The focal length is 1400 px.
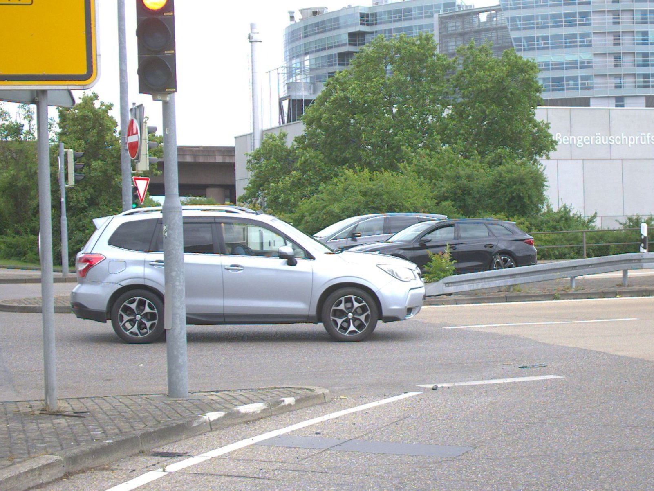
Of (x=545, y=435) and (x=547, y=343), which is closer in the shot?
(x=545, y=435)

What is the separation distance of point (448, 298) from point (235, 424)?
15.1m

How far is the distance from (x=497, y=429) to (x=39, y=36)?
4.40 m

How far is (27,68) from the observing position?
1020 centimetres

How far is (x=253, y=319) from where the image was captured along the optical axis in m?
17.5

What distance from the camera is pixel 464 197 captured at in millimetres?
53584

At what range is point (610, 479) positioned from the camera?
8156 mm

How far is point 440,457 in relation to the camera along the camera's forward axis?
29.9 ft

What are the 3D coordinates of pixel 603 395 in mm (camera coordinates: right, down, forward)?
(2454, 1315, 12387)

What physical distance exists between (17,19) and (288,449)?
370 centimetres

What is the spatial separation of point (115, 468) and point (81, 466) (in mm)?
384

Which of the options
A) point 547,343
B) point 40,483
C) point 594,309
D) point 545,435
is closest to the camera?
point 40,483

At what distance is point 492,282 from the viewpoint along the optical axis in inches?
1003

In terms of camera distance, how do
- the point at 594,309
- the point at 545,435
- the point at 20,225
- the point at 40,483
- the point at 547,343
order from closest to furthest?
the point at 40,483 < the point at 545,435 < the point at 547,343 < the point at 594,309 < the point at 20,225

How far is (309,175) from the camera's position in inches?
3138

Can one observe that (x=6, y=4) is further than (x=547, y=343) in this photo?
No

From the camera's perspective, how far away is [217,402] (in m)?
11.2

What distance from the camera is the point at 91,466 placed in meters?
8.17

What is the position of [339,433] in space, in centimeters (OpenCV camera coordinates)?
(9, 133, 1002)

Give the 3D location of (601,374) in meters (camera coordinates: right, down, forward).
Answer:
(2.71, 1.27, 13.79)

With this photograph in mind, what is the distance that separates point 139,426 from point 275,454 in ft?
3.44

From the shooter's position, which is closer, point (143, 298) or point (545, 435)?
point (545, 435)

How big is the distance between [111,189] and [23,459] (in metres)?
50.0
